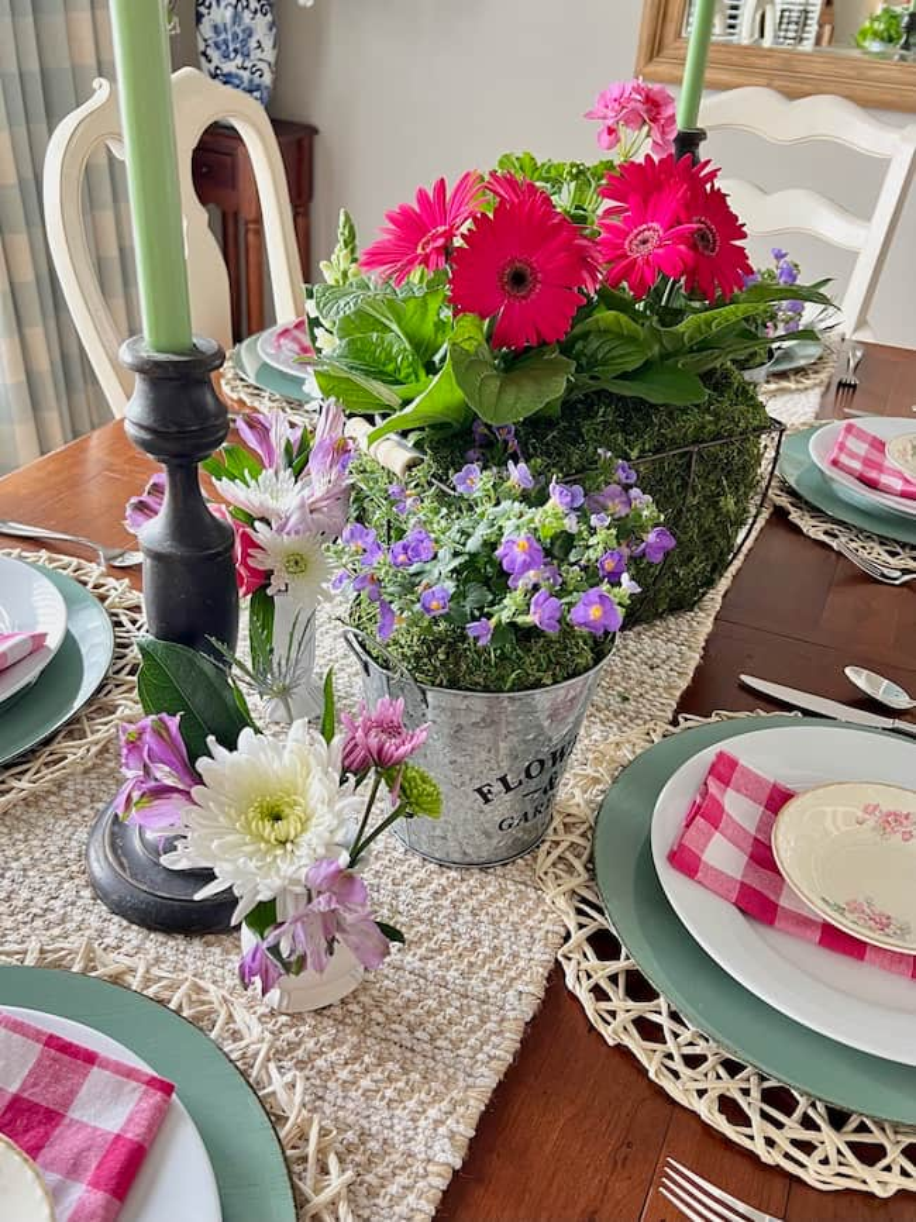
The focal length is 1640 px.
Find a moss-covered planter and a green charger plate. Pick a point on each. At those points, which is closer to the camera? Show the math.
Moss-covered planter: at (664, 474), depth ≈ 110.2 cm
Green charger plate: at (267, 372), depth ≈ 153.7 cm
Depths: 110.2 < 153.7
Answer: moss-covered planter
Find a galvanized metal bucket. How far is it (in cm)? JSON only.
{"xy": [485, 760], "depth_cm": 92.8}
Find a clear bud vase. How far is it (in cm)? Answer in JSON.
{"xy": [295, 660], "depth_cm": 103.3}
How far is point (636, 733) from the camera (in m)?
1.084
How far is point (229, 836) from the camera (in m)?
0.809
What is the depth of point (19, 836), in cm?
98.0
